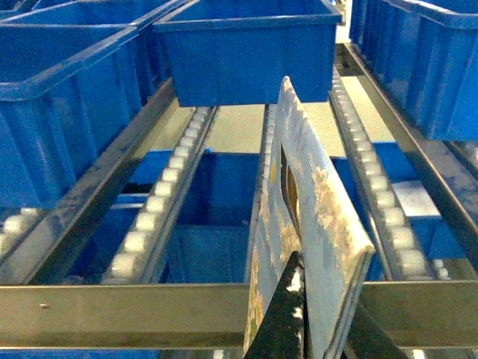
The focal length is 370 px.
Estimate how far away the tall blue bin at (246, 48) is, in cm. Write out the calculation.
Real size ≈ 32.1 cm
Edges: (167, 52), (334, 45)
Apparent size = √((334 − 167)² + (52 − 45)²) = 167 px
Depth = focal length × real size / apparent size = 370 × 32.1 / 167 = 71.1 cm
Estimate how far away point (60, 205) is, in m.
0.444
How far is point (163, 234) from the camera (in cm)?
48.8
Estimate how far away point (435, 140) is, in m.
0.520
